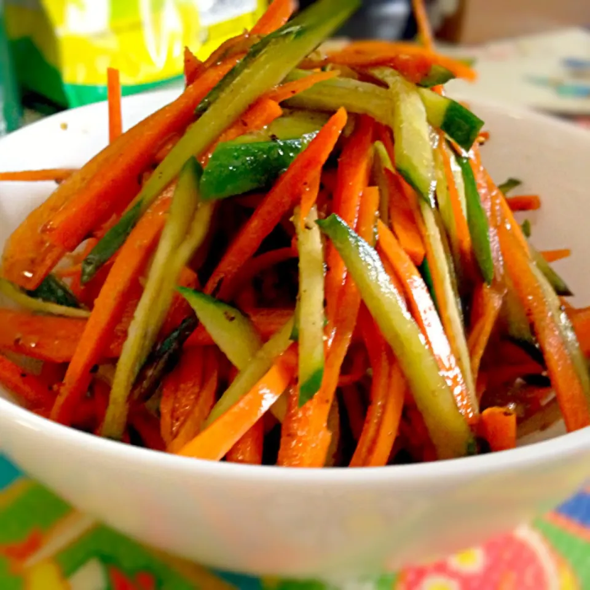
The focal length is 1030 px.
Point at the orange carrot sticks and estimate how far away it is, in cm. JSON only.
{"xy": [342, 332], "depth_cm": 19.5}
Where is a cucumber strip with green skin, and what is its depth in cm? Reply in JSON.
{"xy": [151, 300], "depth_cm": 20.3}
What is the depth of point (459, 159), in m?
0.226
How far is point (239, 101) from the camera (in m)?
0.214
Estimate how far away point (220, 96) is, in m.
0.216
